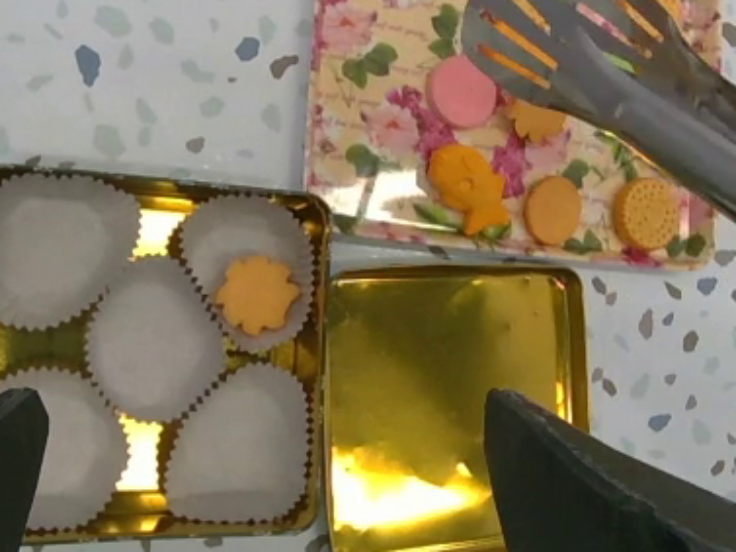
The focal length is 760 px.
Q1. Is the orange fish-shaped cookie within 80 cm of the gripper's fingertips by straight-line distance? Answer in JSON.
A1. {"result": true}

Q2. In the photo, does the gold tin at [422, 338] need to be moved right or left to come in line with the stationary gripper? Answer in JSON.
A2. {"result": "left"}

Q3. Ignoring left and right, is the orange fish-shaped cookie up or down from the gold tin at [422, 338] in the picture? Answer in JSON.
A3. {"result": "up"}

